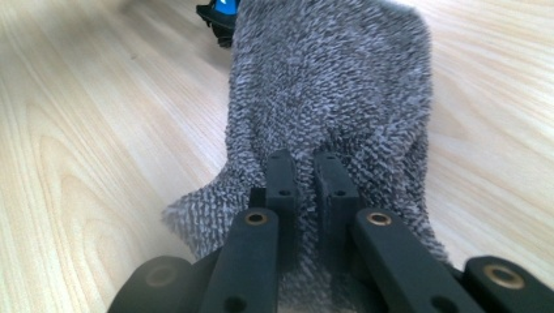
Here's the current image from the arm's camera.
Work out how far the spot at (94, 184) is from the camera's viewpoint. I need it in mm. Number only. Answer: 163
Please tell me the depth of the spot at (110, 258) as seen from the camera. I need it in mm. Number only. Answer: 140
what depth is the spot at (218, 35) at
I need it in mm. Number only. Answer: 190
